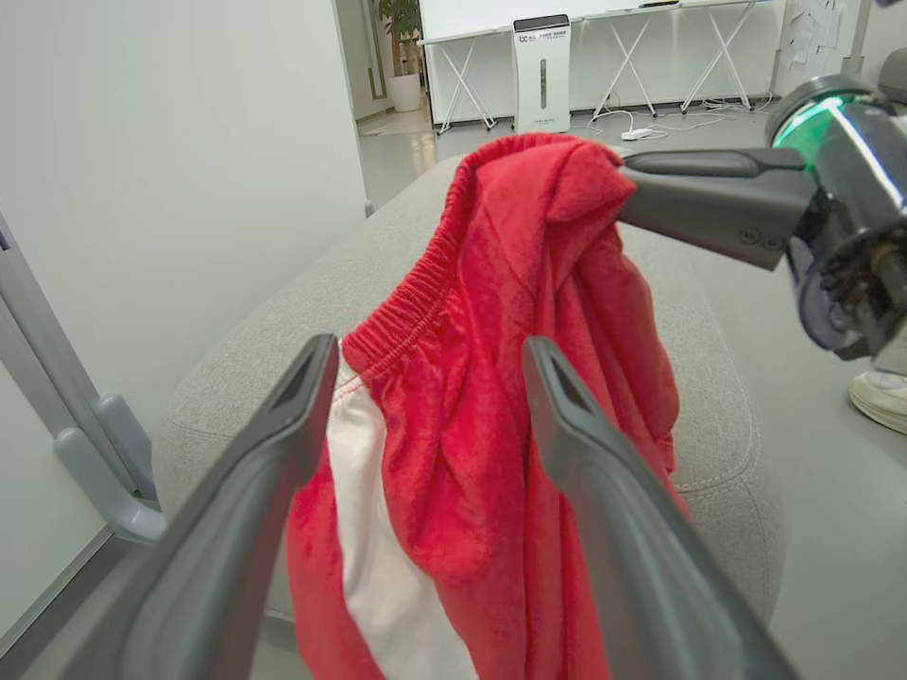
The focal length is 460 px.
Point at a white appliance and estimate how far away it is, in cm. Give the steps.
Location: (540, 34)
Edges: (515, 74), (568, 73)
Span in pixels = √((568 - 515)² + (74 - 73)²) = 53 px
Real span ≈ 32.9 cm
Depth = focal length · real span / span in pixels = 460 · 32.9 / 53 = 285.5 cm
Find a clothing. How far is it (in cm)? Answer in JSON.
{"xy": [436, 560], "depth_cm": 14.3}
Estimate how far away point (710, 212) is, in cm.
13.5
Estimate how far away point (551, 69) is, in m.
2.792
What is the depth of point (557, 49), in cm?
273.4
